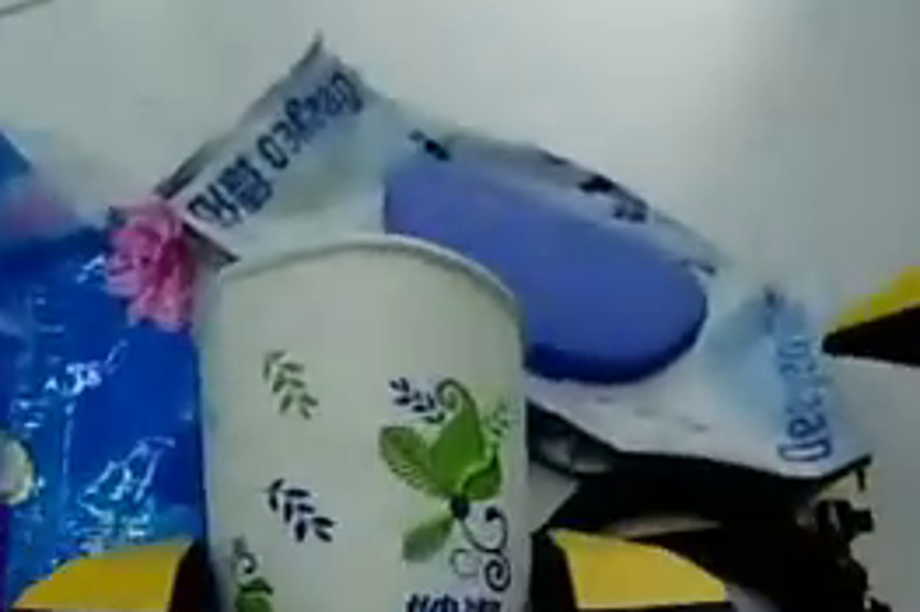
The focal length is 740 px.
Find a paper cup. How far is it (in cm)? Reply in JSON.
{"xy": [358, 358], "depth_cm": 11.2}
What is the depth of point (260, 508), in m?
0.106
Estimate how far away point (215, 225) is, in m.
0.208
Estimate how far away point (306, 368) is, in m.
0.113
